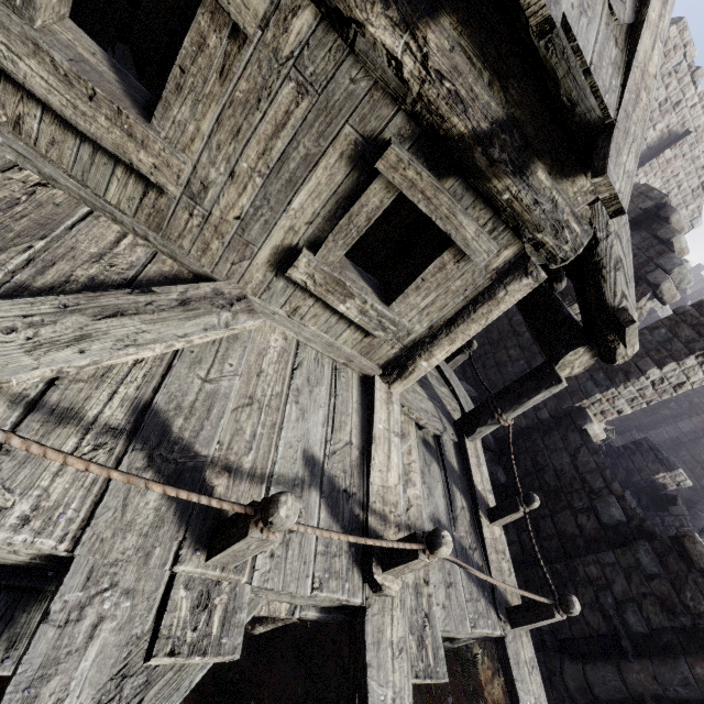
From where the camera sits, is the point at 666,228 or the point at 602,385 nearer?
the point at 602,385

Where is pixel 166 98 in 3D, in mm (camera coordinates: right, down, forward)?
(-1258, -1721, 2389)

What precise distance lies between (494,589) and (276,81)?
17.8 ft

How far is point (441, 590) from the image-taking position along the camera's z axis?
3.70 metres

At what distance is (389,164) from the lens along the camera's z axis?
8.59 feet

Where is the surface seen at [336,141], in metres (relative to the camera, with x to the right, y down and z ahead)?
(-0.12, -1.57, 2.63)

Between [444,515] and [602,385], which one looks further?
[602,385]

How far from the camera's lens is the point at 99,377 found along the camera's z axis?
2.24 metres

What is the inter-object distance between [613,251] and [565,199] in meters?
0.82

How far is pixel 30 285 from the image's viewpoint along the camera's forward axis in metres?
2.22

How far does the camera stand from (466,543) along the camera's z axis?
438 centimetres

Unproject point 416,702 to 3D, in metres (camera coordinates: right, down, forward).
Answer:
(0.93, 5.08, 5.11)

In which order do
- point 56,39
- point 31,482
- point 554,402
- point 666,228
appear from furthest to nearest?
1. point 666,228
2. point 554,402
3. point 56,39
4. point 31,482

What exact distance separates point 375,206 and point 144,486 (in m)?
2.49

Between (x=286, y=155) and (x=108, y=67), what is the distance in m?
1.35

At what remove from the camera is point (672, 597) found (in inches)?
244

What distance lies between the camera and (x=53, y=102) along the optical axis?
2.33 metres

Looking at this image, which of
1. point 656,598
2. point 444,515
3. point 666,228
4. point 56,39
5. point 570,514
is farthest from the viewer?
point 666,228

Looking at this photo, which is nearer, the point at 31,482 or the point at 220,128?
the point at 31,482

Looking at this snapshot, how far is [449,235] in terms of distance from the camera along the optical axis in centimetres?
303

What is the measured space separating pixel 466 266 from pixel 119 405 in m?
3.05

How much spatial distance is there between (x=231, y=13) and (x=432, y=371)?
5.32 m

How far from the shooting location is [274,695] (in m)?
4.04
